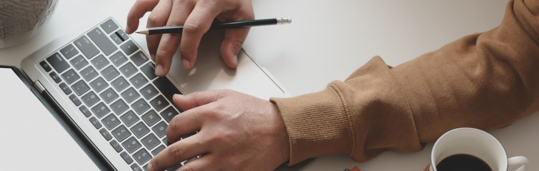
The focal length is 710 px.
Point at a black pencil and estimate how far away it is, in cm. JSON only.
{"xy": [218, 25], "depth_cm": 83.6}
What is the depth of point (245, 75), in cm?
81.9
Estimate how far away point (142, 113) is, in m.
0.77
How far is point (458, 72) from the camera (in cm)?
77.4
